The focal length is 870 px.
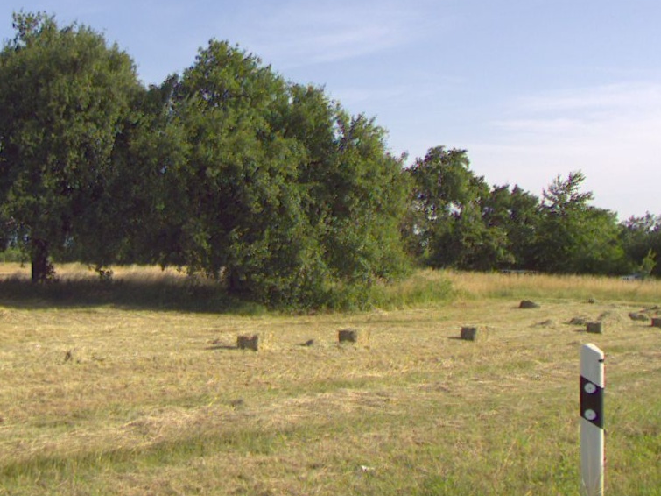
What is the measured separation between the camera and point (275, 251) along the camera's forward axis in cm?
3179

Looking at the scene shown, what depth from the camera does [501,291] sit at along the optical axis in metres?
52.4

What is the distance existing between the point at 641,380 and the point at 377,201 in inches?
788

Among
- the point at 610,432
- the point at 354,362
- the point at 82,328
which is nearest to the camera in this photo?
the point at 610,432

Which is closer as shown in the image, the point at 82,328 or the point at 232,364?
the point at 232,364

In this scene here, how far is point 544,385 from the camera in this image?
1602 centimetres

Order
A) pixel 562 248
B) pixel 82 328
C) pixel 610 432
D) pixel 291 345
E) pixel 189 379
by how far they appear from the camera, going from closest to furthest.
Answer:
pixel 610 432 < pixel 189 379 < pixel 291 345 < pixel 82 328 < pixel 562 248

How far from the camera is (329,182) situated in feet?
110

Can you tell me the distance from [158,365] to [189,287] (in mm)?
18492

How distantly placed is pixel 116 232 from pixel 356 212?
8987mm

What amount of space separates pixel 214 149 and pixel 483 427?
21.4 meters

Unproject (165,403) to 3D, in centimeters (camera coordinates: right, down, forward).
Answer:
(-208, 192, 1098)

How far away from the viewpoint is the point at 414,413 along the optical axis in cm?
1177

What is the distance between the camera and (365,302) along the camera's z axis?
3566cm

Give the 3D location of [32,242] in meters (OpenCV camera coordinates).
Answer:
(-11.33, -0.23, 32.00)

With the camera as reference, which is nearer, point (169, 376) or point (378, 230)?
point (169, 376)

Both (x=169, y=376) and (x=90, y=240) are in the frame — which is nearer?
(x=169, y=376)

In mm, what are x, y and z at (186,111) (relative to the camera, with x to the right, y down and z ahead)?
(-5362, -4951, 32591)

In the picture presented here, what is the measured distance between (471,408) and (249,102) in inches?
910

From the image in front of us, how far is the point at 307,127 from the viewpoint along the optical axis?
34.1m

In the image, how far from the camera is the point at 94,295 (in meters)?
33.1

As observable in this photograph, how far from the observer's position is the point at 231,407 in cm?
1089

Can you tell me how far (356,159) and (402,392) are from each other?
20854 mm
